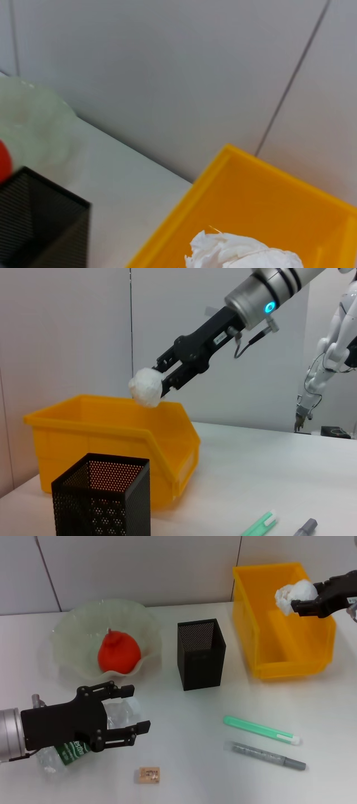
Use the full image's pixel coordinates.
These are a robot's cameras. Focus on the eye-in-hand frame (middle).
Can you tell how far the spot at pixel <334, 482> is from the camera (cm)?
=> 53.7 cm.
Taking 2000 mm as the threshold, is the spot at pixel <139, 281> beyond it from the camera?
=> No.
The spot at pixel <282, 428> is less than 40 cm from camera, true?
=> No.
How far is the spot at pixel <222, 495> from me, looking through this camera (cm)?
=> 49.3 cm.
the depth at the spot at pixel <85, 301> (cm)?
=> 64.2 cm.
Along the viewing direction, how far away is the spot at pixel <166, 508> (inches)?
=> 18.1 in.
